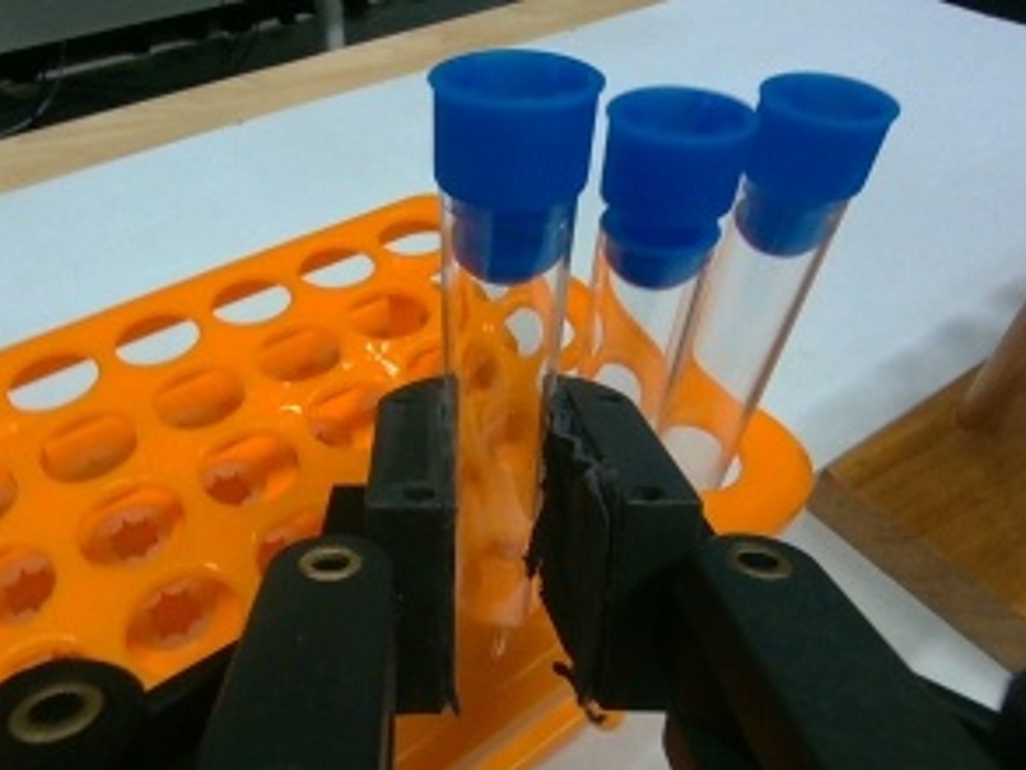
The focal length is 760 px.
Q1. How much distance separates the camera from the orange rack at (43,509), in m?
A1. 0.133 m

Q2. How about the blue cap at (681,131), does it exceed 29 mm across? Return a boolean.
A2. False

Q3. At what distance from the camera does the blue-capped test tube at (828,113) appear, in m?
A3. 0.091 m

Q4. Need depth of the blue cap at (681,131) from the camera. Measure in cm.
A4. 8.5 cm

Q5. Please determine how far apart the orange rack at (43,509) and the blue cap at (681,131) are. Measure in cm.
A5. 11.8 cm

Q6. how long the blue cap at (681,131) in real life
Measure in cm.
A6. 2.2 cm

